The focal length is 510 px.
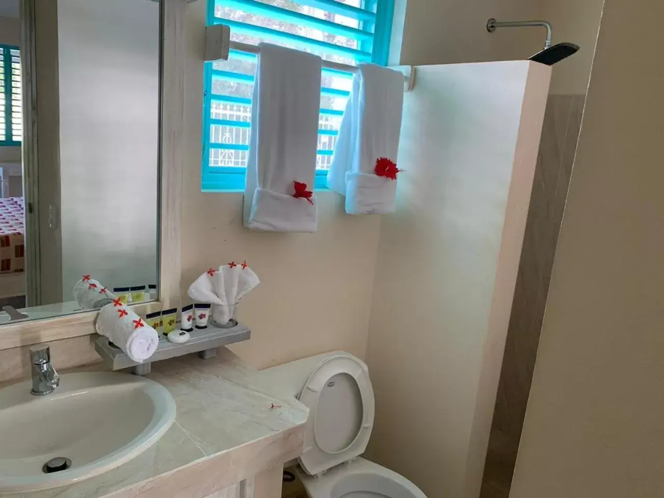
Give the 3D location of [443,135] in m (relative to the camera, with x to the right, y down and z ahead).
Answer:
(0.40, -0.41, 1.82)

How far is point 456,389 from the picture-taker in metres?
1.83

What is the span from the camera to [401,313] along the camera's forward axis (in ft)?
6.59

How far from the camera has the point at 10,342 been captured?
1.22 meters

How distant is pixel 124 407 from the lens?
1.25 meters

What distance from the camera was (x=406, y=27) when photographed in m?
1.89

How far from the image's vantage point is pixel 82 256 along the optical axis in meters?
1.33

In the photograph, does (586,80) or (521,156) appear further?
(586,80)

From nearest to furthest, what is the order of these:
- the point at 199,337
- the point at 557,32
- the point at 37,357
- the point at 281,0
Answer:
1. the point at 37,357
2. the point at 199,337
3. the point at 281,0
4. the point at 557,32

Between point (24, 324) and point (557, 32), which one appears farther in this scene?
point (557, 32)

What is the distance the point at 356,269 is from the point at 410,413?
60cm

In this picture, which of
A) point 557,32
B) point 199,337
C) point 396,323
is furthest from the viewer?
point 557,32

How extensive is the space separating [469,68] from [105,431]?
1526 millimetres

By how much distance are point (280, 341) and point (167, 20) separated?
1095 mm

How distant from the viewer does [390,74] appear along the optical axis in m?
1.73

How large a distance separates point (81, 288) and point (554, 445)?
1192 mm

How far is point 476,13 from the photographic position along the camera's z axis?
2111 millimetres

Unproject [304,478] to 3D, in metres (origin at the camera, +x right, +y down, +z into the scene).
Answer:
(-0.09, 0.78, 1.73)

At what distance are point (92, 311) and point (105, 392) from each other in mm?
228

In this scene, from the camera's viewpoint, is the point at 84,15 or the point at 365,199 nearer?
the point at 84,15

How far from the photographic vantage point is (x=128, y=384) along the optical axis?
127 centimetres

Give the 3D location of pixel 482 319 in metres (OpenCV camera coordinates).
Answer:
(0.51, 0.24, 1.73)

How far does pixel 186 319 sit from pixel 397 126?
971mm
